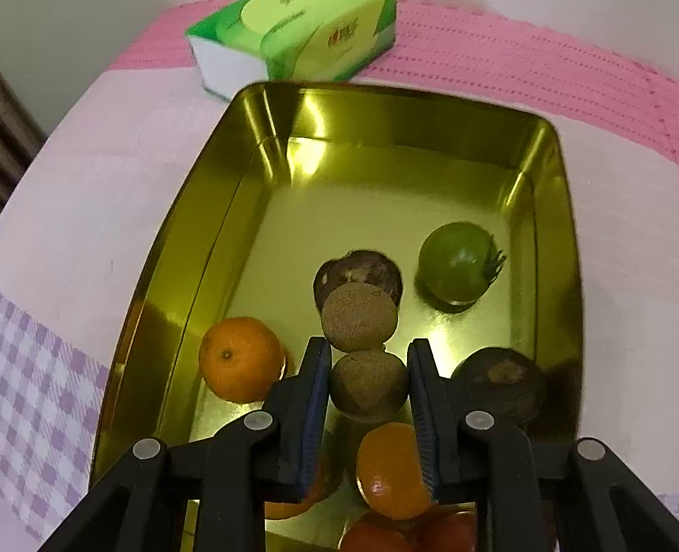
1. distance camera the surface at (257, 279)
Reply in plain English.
Seen from the camera, the surface at (257, 279) lies at a depth of 19.1 cm.
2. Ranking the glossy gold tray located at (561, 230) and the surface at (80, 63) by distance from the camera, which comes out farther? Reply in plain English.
Looking at the glossy gold tray located at (561, 230) and the surface at (80, 63), the one further back is the surface at (80, 63).
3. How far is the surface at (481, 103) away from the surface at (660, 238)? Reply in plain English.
The surface at (481, 103) and the surface at (660, 238) sit about 15.3 cm from each other.
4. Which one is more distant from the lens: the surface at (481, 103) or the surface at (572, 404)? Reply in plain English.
Of the surface at (481, 103) and the surface at (572, 404), the camera is farther from the surface at (481, 103).
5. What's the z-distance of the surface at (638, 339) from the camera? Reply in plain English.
The depth of the surface at (638, 339) is 15.8 cm.
